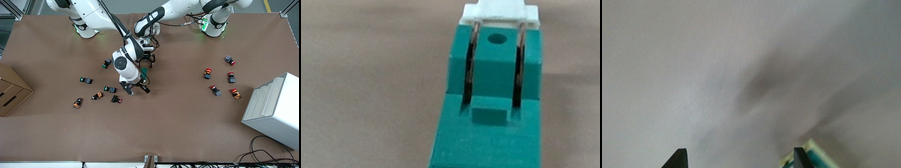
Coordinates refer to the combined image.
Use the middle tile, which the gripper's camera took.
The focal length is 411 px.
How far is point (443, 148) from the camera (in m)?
0.16
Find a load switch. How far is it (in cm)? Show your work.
Position in the image: (484, 153)
Opposite edges: (437, 127), (539, 134)
Size in the image = √((539 - 437)² + (134 - 127)²) = 102 px
Actual size ≈ 4.2 cm
Depth = focal length × actual size / size in the image = 411 × 4.2 / 102 = 16.9 cm
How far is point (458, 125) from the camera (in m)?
0.17
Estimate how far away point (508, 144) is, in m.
0.16
